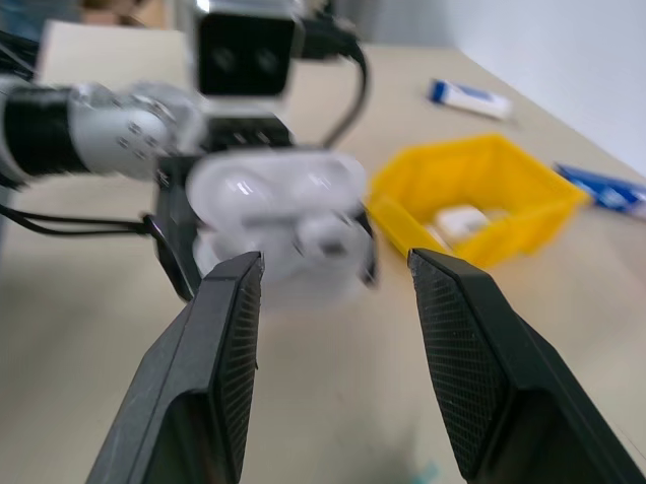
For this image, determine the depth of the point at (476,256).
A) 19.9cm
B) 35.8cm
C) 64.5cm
B
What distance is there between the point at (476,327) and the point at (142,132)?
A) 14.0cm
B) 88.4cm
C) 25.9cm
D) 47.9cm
C
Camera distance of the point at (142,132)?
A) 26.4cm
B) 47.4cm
A
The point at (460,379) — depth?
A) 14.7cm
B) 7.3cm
B
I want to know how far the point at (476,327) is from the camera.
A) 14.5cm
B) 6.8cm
B
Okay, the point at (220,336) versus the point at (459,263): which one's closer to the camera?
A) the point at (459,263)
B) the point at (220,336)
B
